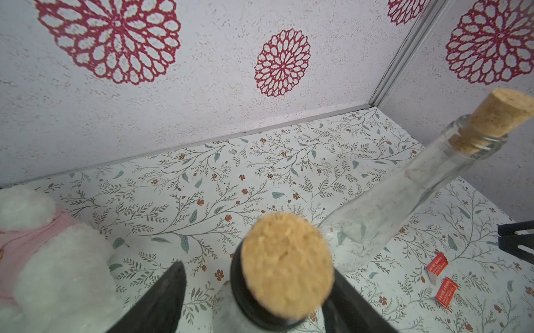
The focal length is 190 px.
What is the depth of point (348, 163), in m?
0.520
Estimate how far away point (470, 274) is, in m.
0.368
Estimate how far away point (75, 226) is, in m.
0.285
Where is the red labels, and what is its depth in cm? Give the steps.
Pixel: (446, 290)
Edge pixels: (441, 304), (452, 280)
Span in pixels = √((452 − 441)² + (304 − 280)²) = 26 px
Real span ≈ 5.2 cm
Depth = focal length × real span ÷ span in pixels = 190 × 5.2 ÷ 26 = 38.0 cm
